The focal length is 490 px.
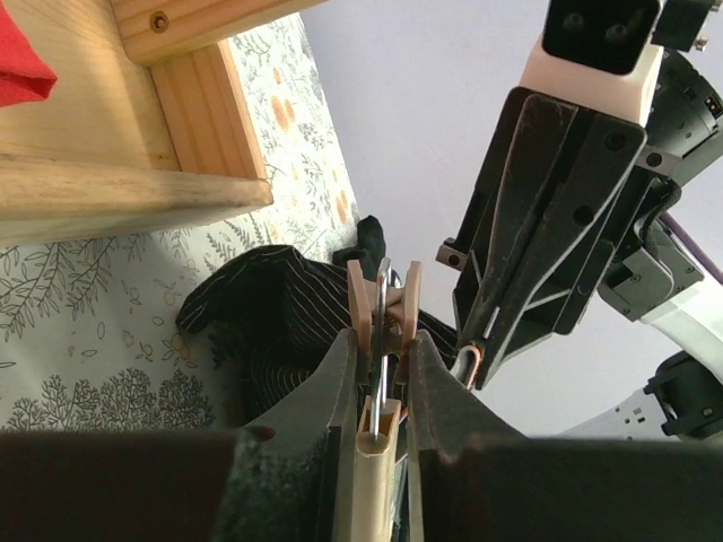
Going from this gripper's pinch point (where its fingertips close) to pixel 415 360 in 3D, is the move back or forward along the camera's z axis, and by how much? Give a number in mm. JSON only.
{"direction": "back", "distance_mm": 35}

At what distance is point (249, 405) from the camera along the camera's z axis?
308 mm

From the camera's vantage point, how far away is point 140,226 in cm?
23.0

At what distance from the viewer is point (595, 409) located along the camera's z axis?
2.844 ft

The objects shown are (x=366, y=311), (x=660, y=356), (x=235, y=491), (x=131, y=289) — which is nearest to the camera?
(x=235, y=491)

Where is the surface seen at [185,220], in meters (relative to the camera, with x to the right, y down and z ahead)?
(-0.092, -0.026, 0.261)

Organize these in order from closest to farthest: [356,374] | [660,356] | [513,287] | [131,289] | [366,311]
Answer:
[356,374] < [366,311] < [513,287] < [131,289] < [660,356]

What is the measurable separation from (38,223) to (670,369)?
52.9 centimetres

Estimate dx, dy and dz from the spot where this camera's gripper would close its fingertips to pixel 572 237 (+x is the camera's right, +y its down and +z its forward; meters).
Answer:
(0.077, -0.034, 0.039)

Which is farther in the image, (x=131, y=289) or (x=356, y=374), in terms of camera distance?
(x=131, y=289)

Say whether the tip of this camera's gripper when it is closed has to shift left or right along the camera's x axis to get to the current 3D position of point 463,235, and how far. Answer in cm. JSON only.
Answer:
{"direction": "right", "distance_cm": 4.7}

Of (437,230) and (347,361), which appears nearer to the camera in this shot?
(347,361)

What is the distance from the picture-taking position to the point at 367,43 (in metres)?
0.776

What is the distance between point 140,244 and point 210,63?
4.45 inches

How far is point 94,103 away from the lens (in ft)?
0.810

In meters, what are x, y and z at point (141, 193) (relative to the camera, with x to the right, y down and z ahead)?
(-0.081, -0.029, 0.185)

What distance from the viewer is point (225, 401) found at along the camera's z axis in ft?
0.971

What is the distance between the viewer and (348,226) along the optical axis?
70.4cm

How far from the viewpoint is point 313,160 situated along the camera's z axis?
61.5cm

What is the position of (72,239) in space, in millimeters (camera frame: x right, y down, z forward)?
(-123, -13, 216)

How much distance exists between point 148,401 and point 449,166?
0.664m

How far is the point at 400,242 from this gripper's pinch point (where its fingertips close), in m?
0.702

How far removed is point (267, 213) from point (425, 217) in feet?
1.458

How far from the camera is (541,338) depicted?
0.220 m

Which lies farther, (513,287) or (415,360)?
(513,287)

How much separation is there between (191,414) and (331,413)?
0.207m

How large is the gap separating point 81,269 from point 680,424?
0.508m
